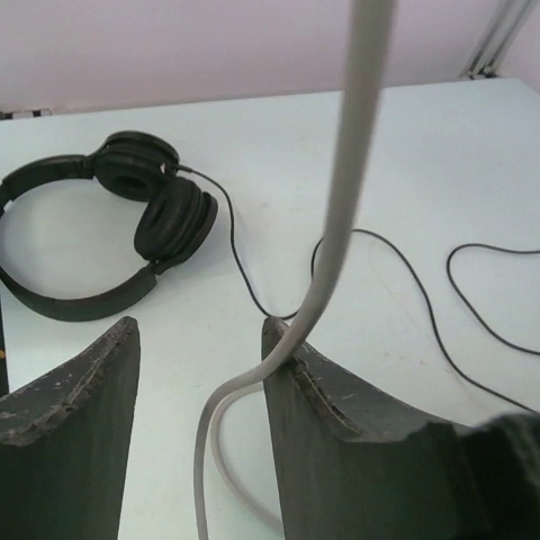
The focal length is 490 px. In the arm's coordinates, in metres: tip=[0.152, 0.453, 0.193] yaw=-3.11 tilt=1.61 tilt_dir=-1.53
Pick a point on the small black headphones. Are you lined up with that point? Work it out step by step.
Small black headphones: pixel (135, 160)
Where the gripper would land, going straight down: (172, 501)
Error right in the picture ≈ -0.042 m
Error up in the picture ≈ 0.231 m
Picture right, in the arm's axes = (cos(yaw), sin(yaw)) = (cos(-3.11), sin(-3.11)) = (-1.000, -0.032)
Picture up, in the arm's axes = (-sin(yaw), cos(yaw)) = (0.032, -1.000)
Move = error right × picture right + error up × picture up = -0.042 × (-1.000, -0.032) + 0.231 × (0.032, -1.000) = (0.049, -0.230) m
New position = tip + move = (0.152, 0.453) + (0.049, -0.230) = (0.201, 0.223) m
Length of the move = √(0.049² + (-0.230)²) = 0.235 m
Lined up (within 0.02 m)? 0.235 ≥ 0.02, so no
